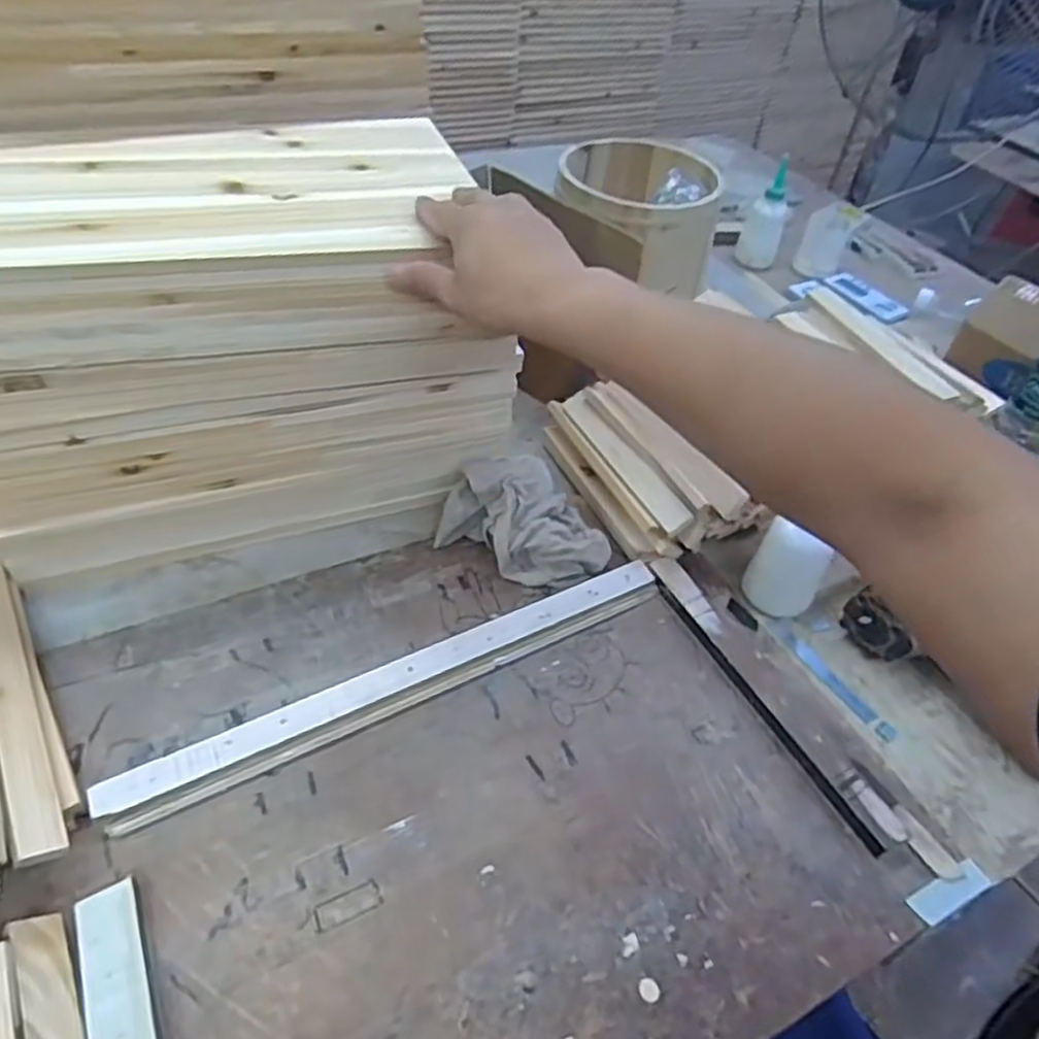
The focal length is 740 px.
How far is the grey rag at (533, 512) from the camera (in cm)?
67.9
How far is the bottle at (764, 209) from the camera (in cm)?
110.4
